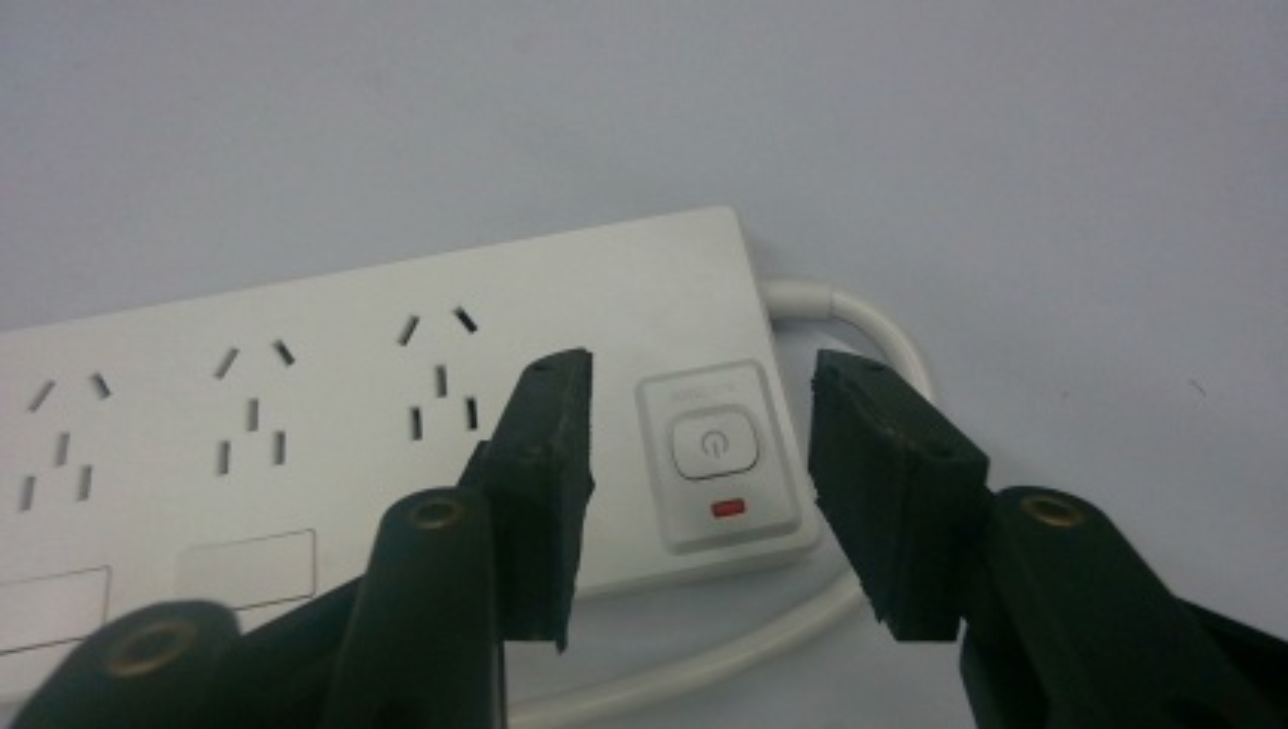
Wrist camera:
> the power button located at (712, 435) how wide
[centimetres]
About 1.8cm
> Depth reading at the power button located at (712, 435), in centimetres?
About 14.3cm
